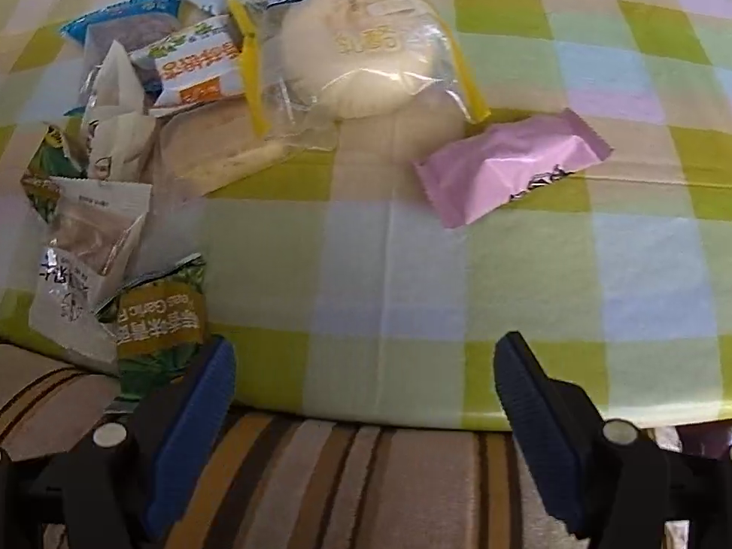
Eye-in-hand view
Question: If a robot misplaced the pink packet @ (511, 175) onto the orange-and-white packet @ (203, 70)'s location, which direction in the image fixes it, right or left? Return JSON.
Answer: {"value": "right"}

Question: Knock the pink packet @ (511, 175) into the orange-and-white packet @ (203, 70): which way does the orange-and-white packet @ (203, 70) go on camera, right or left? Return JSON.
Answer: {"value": "left"}

